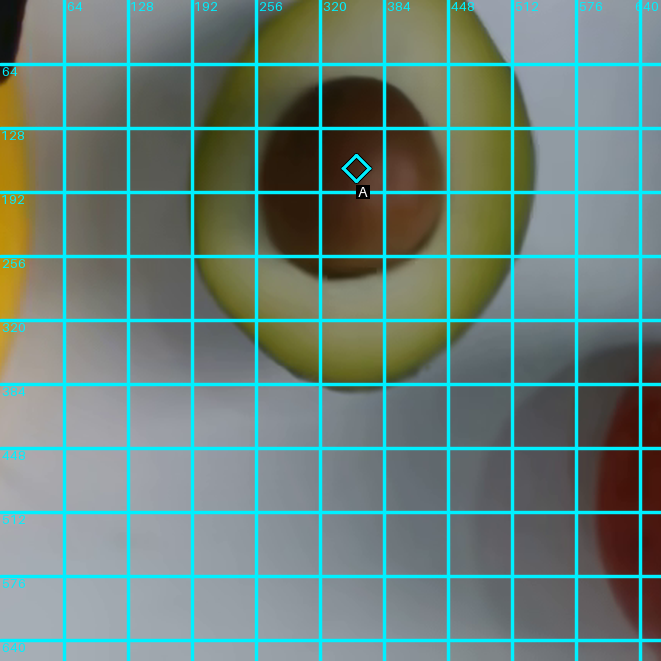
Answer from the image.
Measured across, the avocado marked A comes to 7.3 cm.
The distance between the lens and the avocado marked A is 16.2 cm.
